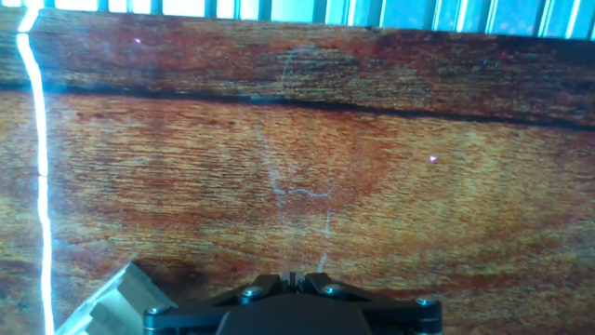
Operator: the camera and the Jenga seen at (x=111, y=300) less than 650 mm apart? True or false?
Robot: True.
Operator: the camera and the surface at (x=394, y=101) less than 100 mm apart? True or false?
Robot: False.
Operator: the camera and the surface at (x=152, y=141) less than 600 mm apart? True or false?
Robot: True.
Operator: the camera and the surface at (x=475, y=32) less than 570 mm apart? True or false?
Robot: True.
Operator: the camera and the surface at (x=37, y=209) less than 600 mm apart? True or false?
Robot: True.
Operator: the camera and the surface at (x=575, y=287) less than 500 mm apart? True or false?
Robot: True.
